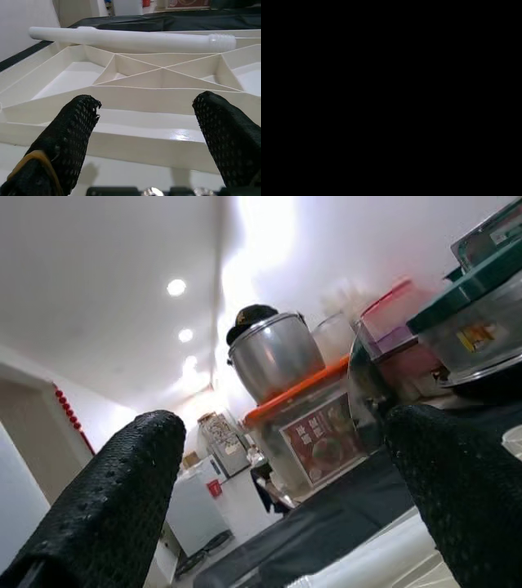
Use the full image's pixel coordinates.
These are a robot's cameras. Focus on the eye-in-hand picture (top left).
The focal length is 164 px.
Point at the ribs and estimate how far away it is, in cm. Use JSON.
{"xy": [163, 78], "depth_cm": 22.7}
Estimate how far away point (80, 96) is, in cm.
9.1
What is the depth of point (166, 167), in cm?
14.4
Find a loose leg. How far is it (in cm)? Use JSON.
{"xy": [130, 38], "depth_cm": 30.0}
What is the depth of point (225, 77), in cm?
22.8
